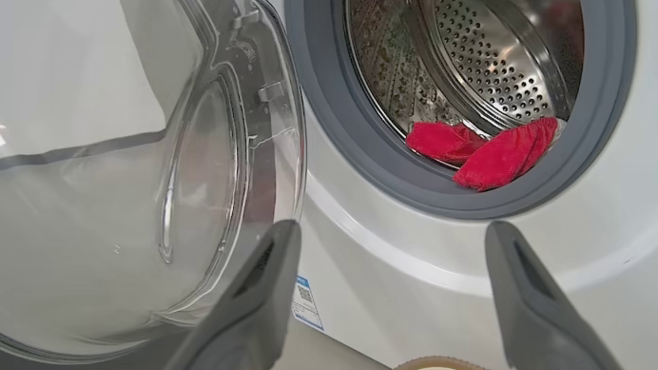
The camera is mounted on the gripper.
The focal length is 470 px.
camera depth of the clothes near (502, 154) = 17 inches
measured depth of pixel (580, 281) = 14 inches
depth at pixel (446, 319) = 19 inches
